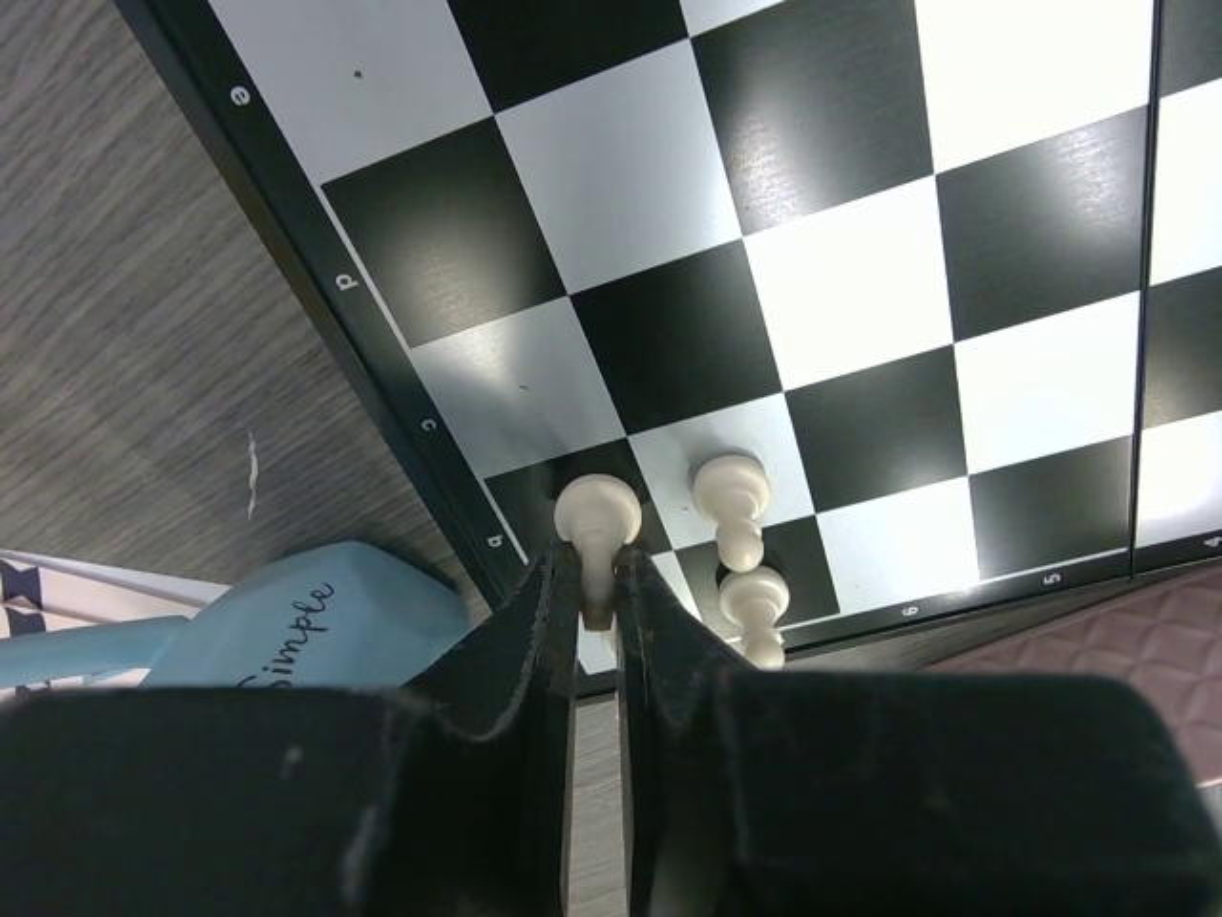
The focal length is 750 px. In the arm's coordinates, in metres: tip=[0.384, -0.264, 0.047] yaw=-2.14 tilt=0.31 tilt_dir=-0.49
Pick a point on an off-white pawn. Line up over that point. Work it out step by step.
Off-white pawn: at (596, 507)
Spot straight below the gripper: (598, 513)
Error right in the picture ≈ 0.000 m
Error up in the picture ≈ 0.008 m
Picture right, in the arm's axes = (cos(yaw), sin(yaw)) = (cos(-2.14), sin(-2.14)) = (-0.539, -0.842)
Picture up, in the arm's axes = (-sin(yaw), cos(yaw)) = (0.842, -0.539)
Move = error right × picture right + error up × picture up = 0.000 × (-0.539, -0.842) + 0.008 × (0.842, -0.539) = (0.007, -0.004) m
New position = tip + move = (0.384, -0.264) + (0.007, -0.004) = (0.391, -0.268) m
Length of the move = √(0.007² + (-0.004)²) = 0.008 m
Lined up before the move (within 0.02 m)? 0.008 < 0.02, so yes
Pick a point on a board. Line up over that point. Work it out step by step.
Board: at (888, 249)
Spot straight below the gripper: (598, 513)
Error right in the picture ≈ 0.049 m
Error up in the picture ≈ 0.059 m
Picture right, in the arm's axes = (cos(yaw), sin(yaw)) = (cos(-2.14), sin(-2.14)) = (-0.539, -0.842)
Picture up, in the arm's axes = (-sin(yaw), cos(yaw)) = (0.842, -0.539)
Move = error right × picture right + error up × picture up = 0.049 × (-0.539, -0.842) + 0.059 × (0.842, -0.539) = (0.023, -0.073) m
New position = tip + move = (0.384, -0.264) + (0.023, -0.073) = (0.407, -0.337) m
Length of the move = √(0.023² + (-0.073)²) = 0.077 m
Lined up before the move (within 0.02 m)? 0.077 ≥ 0.02, so no
